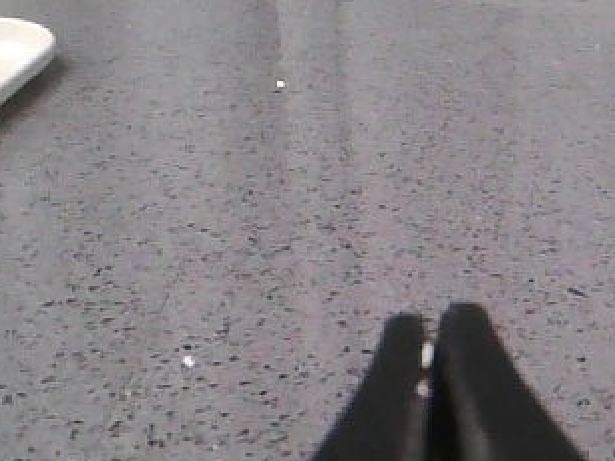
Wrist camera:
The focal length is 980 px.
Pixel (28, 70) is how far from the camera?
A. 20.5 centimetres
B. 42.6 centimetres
B

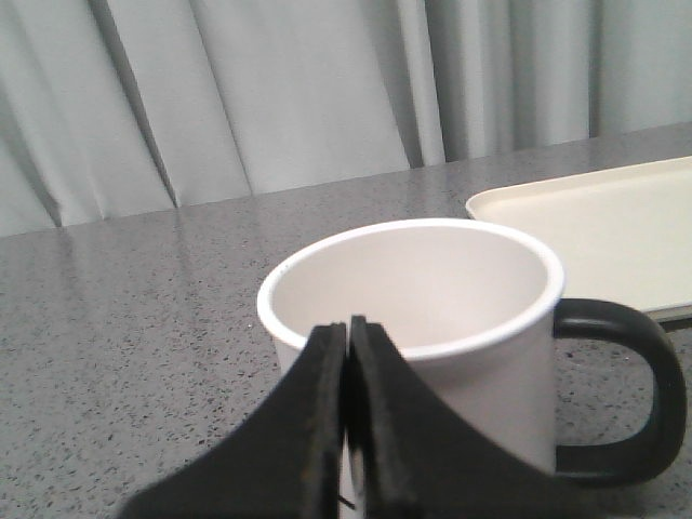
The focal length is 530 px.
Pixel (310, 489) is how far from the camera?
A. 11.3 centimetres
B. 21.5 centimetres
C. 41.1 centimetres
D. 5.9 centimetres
D

